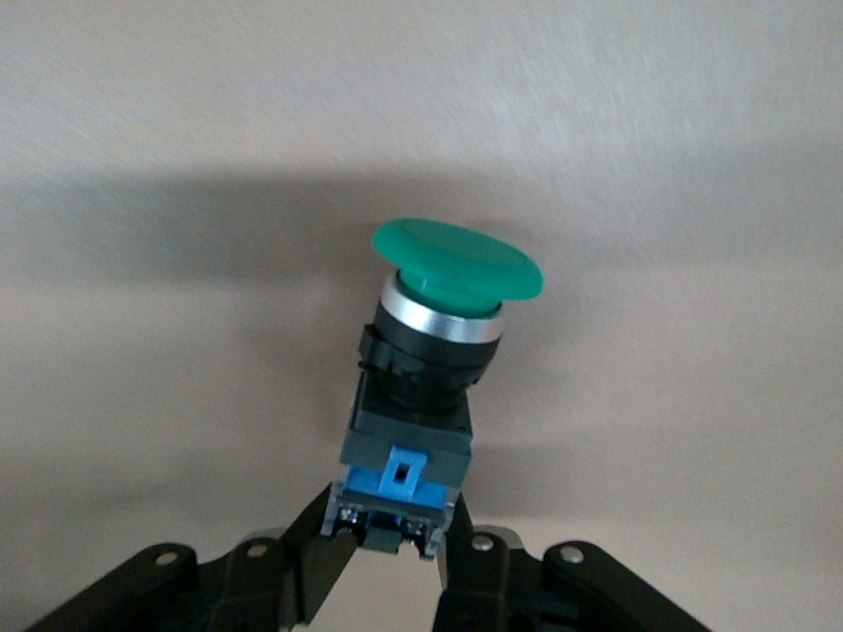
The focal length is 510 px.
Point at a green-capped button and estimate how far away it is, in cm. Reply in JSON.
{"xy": [457, 270], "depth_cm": 10.4}
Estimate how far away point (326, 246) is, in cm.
14.7
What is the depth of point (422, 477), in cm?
11.3
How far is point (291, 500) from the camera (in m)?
0.173
